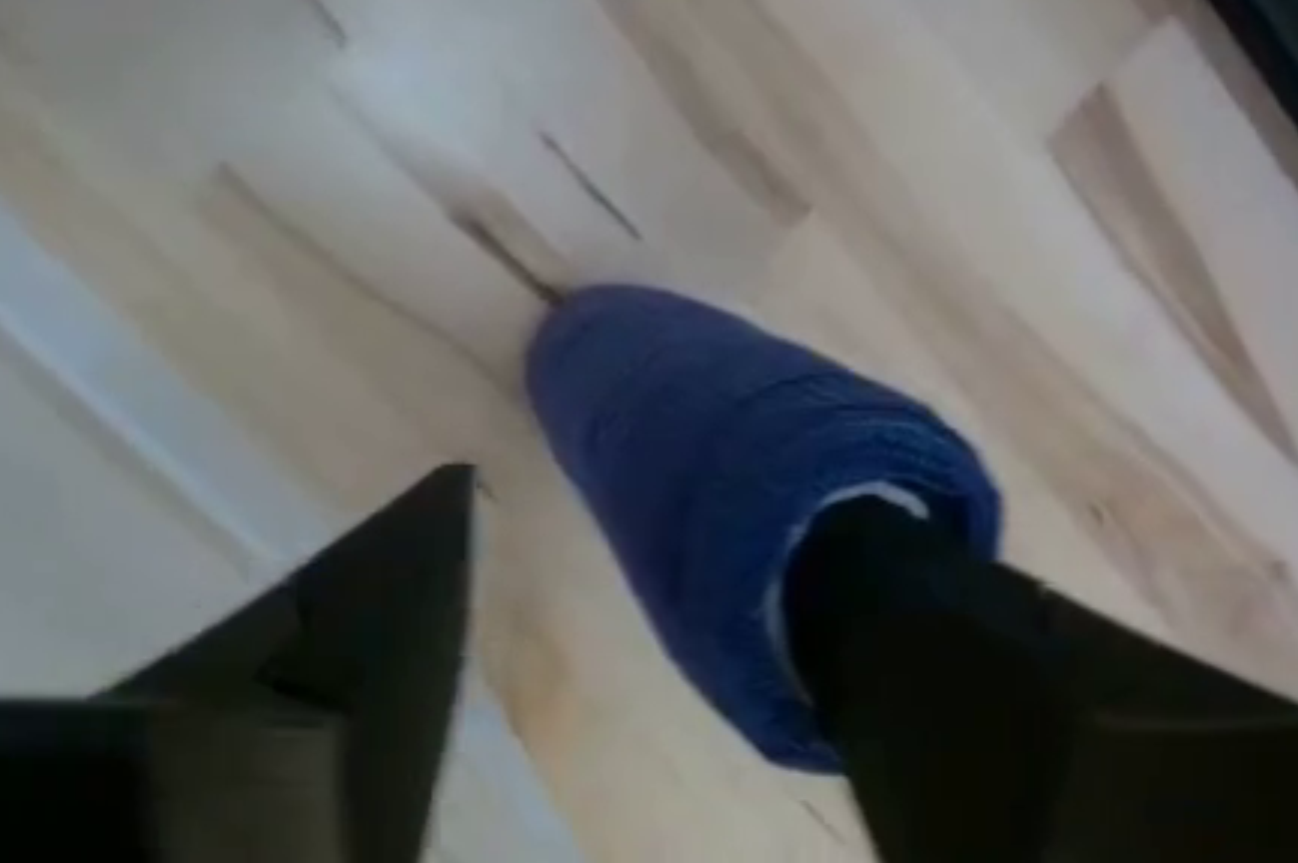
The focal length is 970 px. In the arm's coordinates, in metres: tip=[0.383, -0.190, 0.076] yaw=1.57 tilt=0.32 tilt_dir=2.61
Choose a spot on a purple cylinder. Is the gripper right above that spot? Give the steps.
Purple cylinder: pixel (732, 498)
Going straight down, the gripper lands at: (632, 502)
Error right in the image ≈ 0.005 m
Error up in the image ≈ 0.004 m
Image right, in the arm's axes = (cos(yaw), sin(yaw)) = (cos(1.57), sin(1.57)) = (0.001, 1.000)
Image up, in the arm's axes = (-sin(yaw), cos(yaw)) = (-1.000, 0.001)
Move = error right × image right + error up × image up = 0.005 × (0.001, 1.000) + 0.004 × (-1.000, 0.001) = (-0.004, 0.005) m
Goal = tip + move = (0.383, -0.190) + (-0.004, 0.005) = (0.379, -0.185) m
Distance to move = √((-0.004)² + 0.005²) = 0.006 m
Lined up (within 0.02 m)? 0.006 < 0.02, so yes
